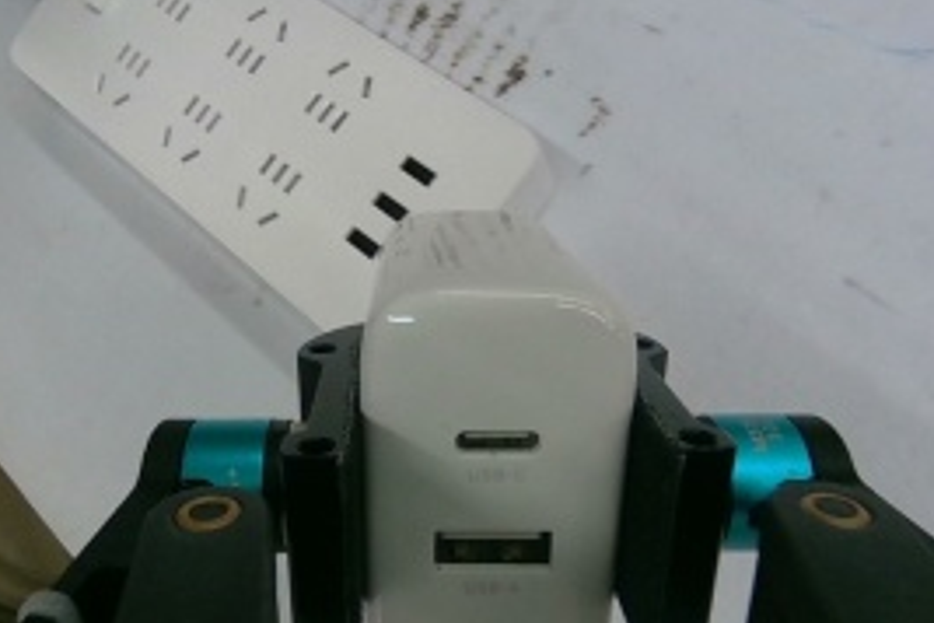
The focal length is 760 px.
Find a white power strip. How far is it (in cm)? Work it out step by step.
Location: (295, 131)
Endpoints: (206, 226), (348, 22)
Size in pixels = √((348 − 206)² + (226 − 22)²) = 249 px
Physical size ≈ 8.3 cm
Depth = focal length × physical size / size in pixels = 760 × 8.3 / 249 = 25.3 cm
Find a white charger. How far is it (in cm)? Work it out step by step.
Location: (501, 341)
Endpoints: (369, 449), (624, 449)
Size in pixels = 624 − 369 = 255 px
Physical size ≈ 2.9 cm
Depth = focal length × physical size / size in pixels = 760 × 2.9 / 255 = 8.6 cm
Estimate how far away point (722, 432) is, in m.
0.08
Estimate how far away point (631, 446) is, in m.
0.09
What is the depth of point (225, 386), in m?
0.28
